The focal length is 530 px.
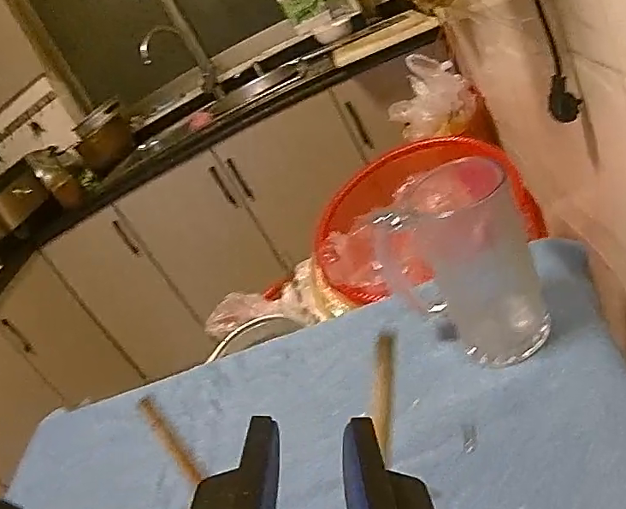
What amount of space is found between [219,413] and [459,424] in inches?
9.85

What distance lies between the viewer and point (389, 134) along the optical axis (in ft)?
4.56

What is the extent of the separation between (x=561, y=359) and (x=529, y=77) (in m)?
0.48

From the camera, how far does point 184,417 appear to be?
530mm

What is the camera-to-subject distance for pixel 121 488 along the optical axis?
0.48 metres

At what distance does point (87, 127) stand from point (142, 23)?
46.7 centimetres

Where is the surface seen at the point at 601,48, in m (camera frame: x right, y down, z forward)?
(0.261, -0.192, 0.402)

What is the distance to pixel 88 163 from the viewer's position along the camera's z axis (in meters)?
1.82

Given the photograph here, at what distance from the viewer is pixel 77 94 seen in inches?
77.37

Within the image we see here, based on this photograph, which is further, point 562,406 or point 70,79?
point 70,79

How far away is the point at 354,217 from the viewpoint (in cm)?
89.1

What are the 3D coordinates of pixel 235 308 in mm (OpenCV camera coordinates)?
(-147, 102, 991)

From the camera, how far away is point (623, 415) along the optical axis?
0.31 m

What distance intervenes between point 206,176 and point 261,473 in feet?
4.70

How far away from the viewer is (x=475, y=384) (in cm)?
39.7

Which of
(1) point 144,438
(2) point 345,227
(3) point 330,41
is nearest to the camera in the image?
(1) point 144,438

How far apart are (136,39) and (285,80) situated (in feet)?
2.59

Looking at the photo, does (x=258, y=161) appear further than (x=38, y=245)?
No

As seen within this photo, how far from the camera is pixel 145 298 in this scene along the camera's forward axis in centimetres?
170.8

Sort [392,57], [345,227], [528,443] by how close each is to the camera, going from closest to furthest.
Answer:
[528,443] → [345,227] → [392,57]

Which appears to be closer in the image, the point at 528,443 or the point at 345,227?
the point at 528,443

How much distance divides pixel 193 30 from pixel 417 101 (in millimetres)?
1125

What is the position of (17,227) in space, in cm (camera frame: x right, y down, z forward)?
(-96.1, -10.4, 152.9)
